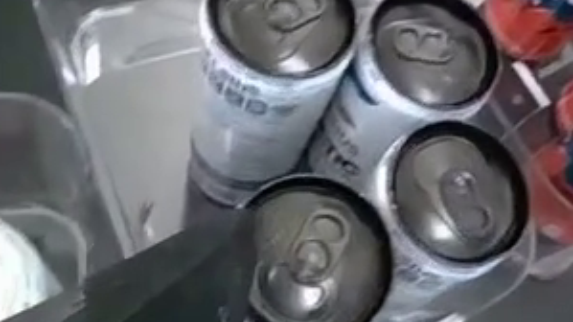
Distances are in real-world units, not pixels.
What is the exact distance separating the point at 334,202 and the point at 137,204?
18.4 cm

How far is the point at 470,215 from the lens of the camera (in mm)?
205

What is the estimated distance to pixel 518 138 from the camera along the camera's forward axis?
0.412 m

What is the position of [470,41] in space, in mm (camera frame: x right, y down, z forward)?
(73, -47, 235)

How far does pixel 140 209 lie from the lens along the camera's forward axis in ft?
1.178

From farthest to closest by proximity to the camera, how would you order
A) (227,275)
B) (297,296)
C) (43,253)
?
(43,253) → (297,296) → (227,275)

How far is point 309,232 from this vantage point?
195mm

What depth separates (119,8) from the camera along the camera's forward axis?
1.272 ft

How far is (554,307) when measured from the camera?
1.229 feet

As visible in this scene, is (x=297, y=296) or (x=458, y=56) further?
(x=458, y=56)

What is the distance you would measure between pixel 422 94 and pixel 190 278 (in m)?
0.157

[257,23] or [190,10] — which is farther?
[190,10]

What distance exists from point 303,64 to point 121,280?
15.1 centimetres

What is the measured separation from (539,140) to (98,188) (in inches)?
11.26

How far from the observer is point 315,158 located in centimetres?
30.5

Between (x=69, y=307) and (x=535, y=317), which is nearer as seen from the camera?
(x=69, y=307)

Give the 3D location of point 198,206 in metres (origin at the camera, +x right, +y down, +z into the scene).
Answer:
(-0.046, 0.025, 0.363)

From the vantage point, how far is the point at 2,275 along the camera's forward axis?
8.48 inches

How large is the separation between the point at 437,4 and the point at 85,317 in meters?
0.201

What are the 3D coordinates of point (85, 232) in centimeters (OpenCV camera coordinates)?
(-9.9, 3.6, 34.5)

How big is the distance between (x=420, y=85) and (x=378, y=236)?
0.203ft

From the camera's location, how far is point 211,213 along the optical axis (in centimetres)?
36.3

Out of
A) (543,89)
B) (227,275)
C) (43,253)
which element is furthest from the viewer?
(543,89)
